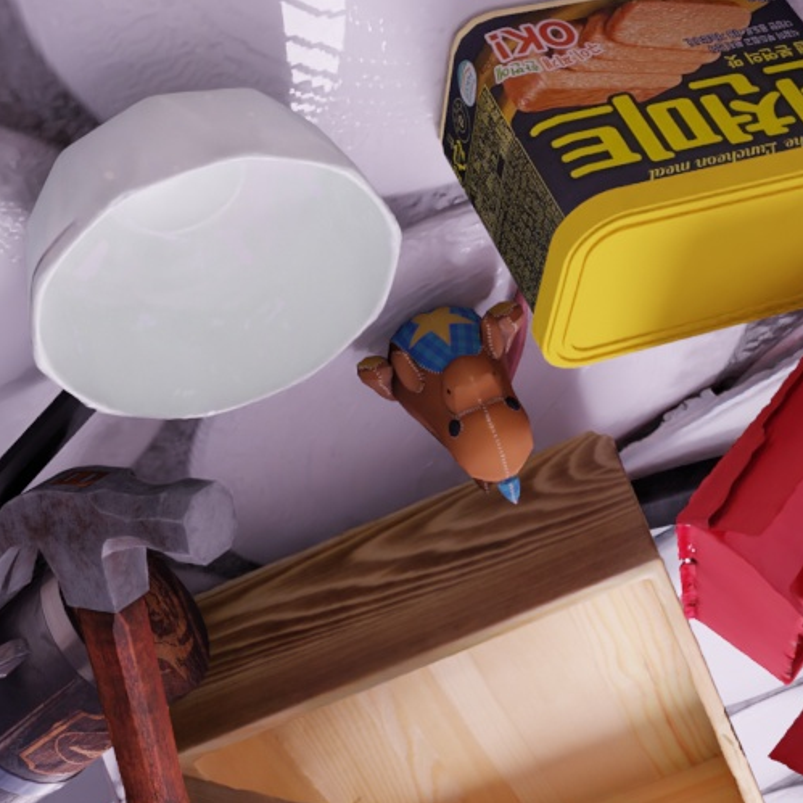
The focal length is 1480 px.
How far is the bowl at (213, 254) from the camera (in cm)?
46.5
